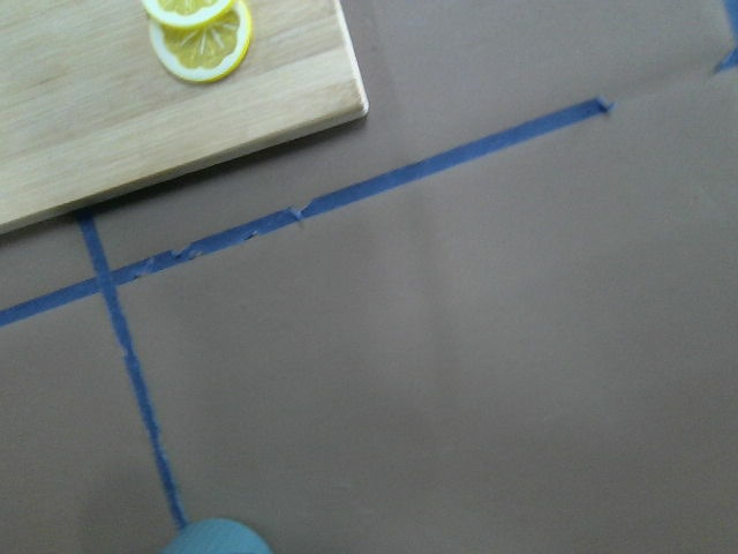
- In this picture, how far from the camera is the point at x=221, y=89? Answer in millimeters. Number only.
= 321
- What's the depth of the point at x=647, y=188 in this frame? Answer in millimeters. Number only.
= 316
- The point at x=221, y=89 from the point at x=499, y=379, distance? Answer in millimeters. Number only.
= 244
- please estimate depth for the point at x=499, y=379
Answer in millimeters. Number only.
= 327
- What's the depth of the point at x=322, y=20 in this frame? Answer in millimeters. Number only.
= 318
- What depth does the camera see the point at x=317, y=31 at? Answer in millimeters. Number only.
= 321
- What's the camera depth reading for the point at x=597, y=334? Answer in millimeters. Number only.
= 322
